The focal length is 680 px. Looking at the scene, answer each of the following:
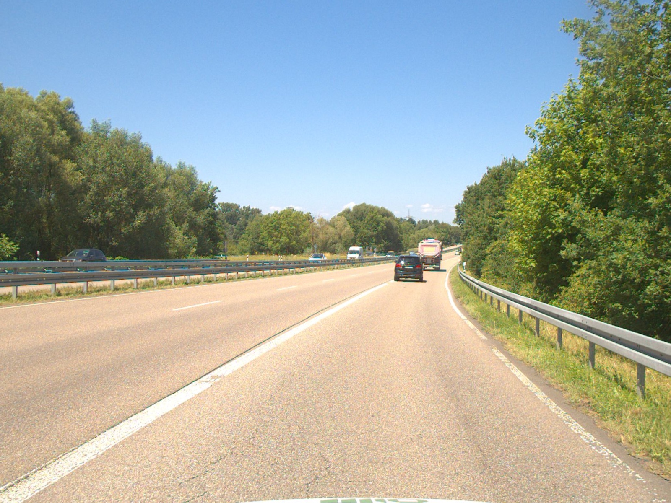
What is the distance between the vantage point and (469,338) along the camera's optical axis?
1297cm

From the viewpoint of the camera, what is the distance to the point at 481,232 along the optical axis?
5589cm

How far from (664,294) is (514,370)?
17.0ft

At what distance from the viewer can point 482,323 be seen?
614 inches

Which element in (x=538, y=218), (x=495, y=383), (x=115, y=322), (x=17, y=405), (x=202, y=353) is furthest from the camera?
(x=538, y=218)

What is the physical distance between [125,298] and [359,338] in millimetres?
10496

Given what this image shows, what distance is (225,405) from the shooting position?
6.60m

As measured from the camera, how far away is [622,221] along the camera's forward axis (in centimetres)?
1167

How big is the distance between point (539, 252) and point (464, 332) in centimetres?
641

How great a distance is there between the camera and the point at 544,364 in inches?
373

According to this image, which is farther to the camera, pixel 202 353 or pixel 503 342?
pixel 503 342

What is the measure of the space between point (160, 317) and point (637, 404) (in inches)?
424

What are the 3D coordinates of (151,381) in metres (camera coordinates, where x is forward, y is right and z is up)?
(7.62, -2.07, -1.39)

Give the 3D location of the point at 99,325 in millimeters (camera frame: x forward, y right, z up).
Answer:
(13037, -4530, -1367)

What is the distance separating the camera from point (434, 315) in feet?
58.8

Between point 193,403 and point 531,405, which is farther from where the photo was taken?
point 531,405

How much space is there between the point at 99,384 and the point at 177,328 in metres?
5.49

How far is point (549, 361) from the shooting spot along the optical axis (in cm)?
955

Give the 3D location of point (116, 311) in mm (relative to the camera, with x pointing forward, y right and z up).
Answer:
(16255, -5240, -1364)

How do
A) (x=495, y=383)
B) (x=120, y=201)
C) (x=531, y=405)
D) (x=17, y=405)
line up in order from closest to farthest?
(x=17, y=405)
(x=531, y=405)
(x=495, y=383)
(x=120, y=201)

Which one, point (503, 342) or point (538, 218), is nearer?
point (503, 342)

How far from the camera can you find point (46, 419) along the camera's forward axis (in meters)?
5.79

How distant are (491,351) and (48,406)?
7.18 metres
